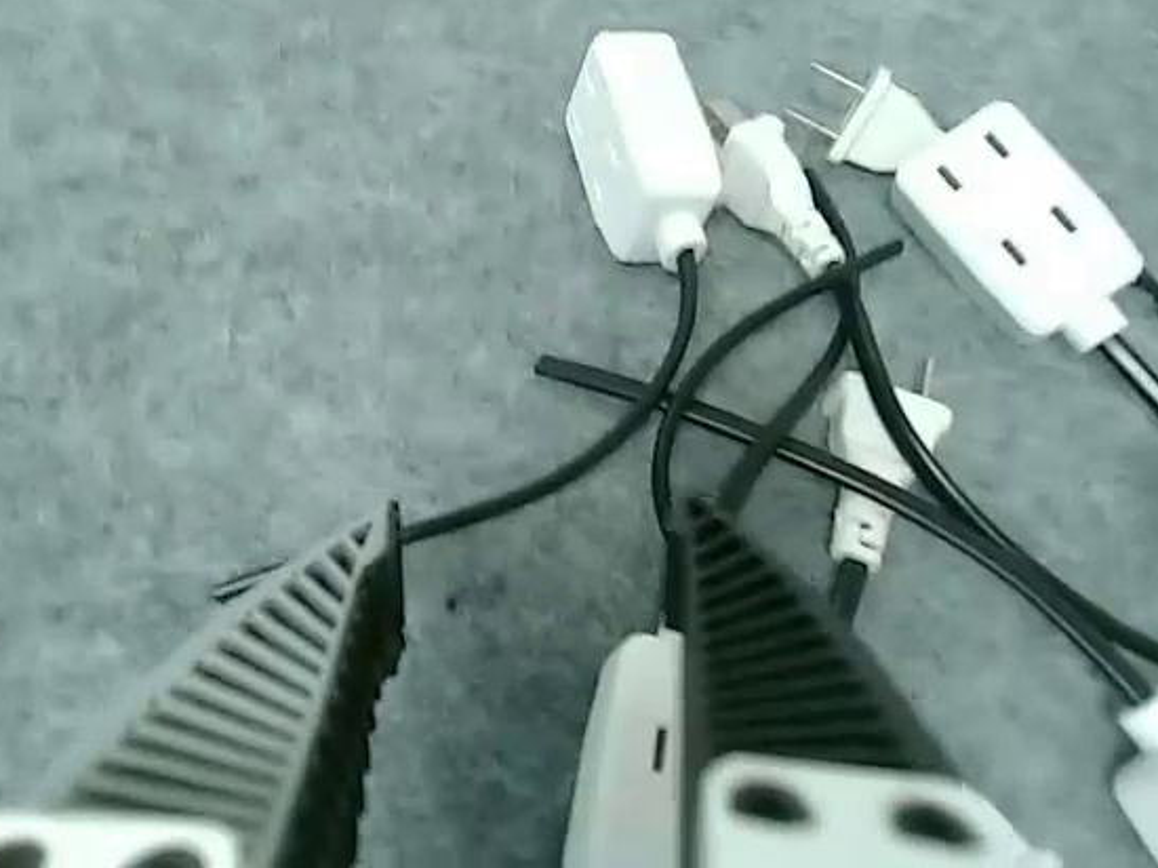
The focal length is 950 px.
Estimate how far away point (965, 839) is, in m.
0.067
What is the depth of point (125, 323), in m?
0.167
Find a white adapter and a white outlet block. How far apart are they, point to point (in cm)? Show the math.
White adapter: pixel (639, 144), depth ≈ 16.9 cm
White outlet block: pixel (1017, 222), depth ≈ 17.5 cm
Gap across the image ≈ 7.1 cm
Depth gap = 17.5 − 16.9 = 0.6 cm
Straight-line distance = √(gap across the image² + depth gap²) = √(7.1² + 0.6²) = 7.1 cm
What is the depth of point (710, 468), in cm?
16.8
